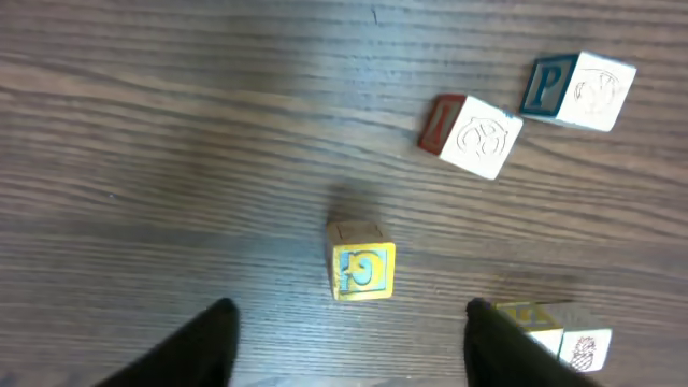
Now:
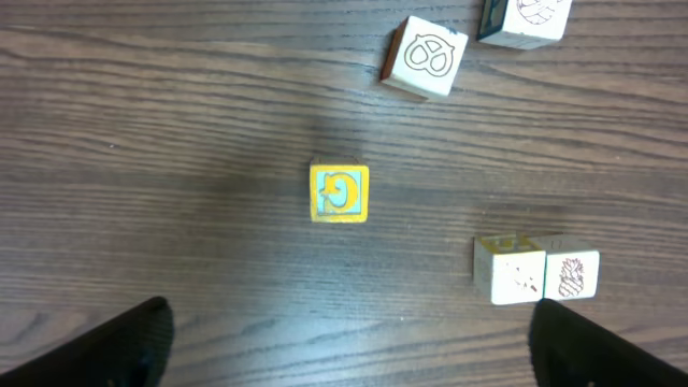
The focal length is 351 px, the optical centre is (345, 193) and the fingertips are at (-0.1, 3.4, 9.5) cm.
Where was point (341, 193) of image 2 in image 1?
[365, 271]
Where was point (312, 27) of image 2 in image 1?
[352, 84]
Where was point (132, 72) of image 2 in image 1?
[142, 117]
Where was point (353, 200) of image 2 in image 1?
[377, 278]
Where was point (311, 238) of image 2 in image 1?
[326, 299]
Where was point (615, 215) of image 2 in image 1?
[620, 285]
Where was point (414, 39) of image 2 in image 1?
[469, 121]
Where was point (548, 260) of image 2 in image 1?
[564, 337]
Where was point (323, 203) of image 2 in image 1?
[346, 282]
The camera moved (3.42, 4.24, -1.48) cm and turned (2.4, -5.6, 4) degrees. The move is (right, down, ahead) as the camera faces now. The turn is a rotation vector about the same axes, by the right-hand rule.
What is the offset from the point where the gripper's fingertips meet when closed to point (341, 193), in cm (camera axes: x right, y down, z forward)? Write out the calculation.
In image 1: (365, 271)
Lens distortion: small
Without the rotation = (365, 271) rotated by (-2.4, 5.6, -4) degrees = (406, 285)
Disparity in y = 285 - 193 = 92 px
Pixels from centre = 285 - 193 = 92 px
Depth = (focal length * move down - pixels from centre * move ahead) / disparity = (351 * 4.24 - 92 * (-1.48)) / 92 = (1488.24 - (-136.16)) / 92 = 1624.4 / 92 = 17.7 cm
Right of the camera = (x - centre x) * depth / focal length = (341 - 345) * 17.7 / 351 = -0.2 cm
Down from the camera = (y - centre y) * depth / focal length = (193 - 193) * 17.7 / 351 = 0.0 cm
From the fingertips = (right, down, depth) - fingertips = (-0.2, 0.0, 17.7) - (-0.1, 3.4, 9.5) = (-0.1, -3.4, 8.2) cm
Between the fingers? no
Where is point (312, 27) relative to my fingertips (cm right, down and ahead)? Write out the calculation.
In image 1: (352, 84)
Lens distortion: small
Without the rotation = (352, 84) rotated by (-2.4, 5.6, -4) degrees = (379, 98)
Disparity in y = 98 - 27 = 71 px
Pixels from centre = 98 - 193 = -95 px
Depth = (focal length * move down - pixels from centre * move ahead) / disparity = (351 * 4.24 - (-95) * (-1.48)) / 71 = (1488.24 - 140.6) / 71 = 1347.64 / 71 = 19.0 cm
Right of the camera = (x - centre x) * depth / focal length = (312 - 345) * 19.0 / 351 = -1.8 cm
Down from the camera = (y - centre y) * depth / focal length = (27 - 193) * 19.0 / 351 = -9.0 cm
From the fingertips = (right, down, depth) - fingertips = (-1.8, -9.0, 19.0) - (-0.1, 3.4, 9.5) = (-1.7, -12.4, 9.5) cm
Between the fingers? no
